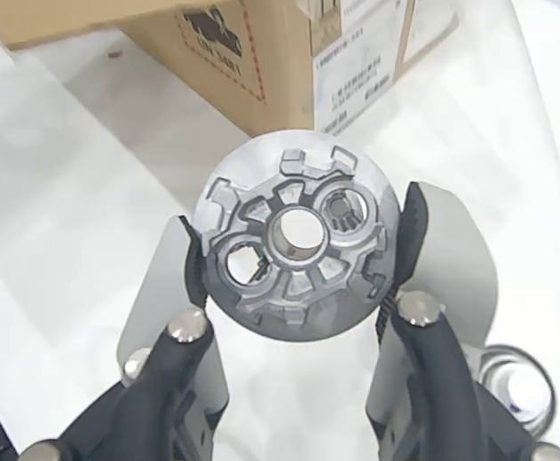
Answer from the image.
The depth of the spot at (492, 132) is 33.1 centimetres.
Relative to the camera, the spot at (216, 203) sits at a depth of 11.9 centimetres.
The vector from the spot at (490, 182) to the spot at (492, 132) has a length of 4.8 centimetres.
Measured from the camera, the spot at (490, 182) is 31.4 centimetres away.
